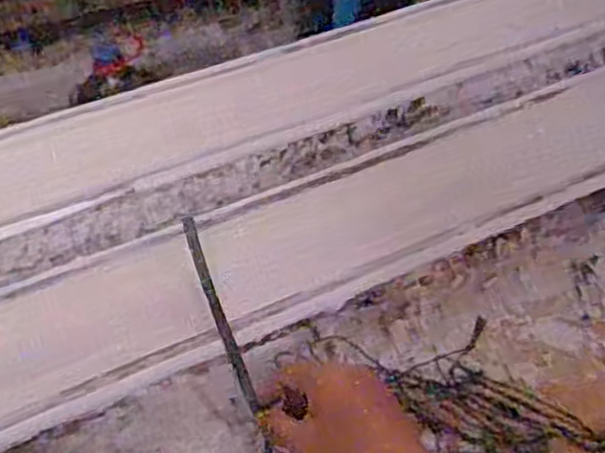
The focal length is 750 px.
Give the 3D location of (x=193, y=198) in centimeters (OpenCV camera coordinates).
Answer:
(-9.9, -2.5, 67.9)

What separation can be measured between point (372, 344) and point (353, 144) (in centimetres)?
24.3

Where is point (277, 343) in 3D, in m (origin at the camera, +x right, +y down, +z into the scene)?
(-0.019, 0.089, 0.570)

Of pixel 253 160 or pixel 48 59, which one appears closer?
pixel 253 160

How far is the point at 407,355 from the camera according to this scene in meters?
0.564

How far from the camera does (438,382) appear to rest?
0.539 m

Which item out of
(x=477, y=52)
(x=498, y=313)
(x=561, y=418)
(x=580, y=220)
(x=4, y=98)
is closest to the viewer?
(x=561, y=418)

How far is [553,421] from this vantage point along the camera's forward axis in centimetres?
52.1

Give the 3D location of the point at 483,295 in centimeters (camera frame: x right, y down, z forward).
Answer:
(14.5, 5.5, 60.8)

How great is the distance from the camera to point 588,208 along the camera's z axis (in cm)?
68.9

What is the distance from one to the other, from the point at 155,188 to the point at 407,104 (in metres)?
0.278

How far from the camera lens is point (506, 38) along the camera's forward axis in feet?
2.621

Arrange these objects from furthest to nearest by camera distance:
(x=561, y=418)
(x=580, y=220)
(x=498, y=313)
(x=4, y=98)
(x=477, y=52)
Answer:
(x=4, y=98)
(x=477, y=52)
(x=580, y=220)
(x=498, y=313)
(x=561, y=418)

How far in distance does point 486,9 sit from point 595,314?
35.3 cm

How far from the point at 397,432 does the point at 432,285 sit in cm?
14.0

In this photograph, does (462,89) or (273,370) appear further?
(462,89)

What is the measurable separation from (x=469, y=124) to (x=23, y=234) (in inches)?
16.58

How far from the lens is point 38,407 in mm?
484

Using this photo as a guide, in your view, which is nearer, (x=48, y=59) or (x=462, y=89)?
(x=462, y=89)

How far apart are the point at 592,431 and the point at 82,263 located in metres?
0.384

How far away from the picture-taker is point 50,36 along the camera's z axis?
99.31 inches

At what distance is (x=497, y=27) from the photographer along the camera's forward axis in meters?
0.797

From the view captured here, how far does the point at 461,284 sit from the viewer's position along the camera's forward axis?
613mm
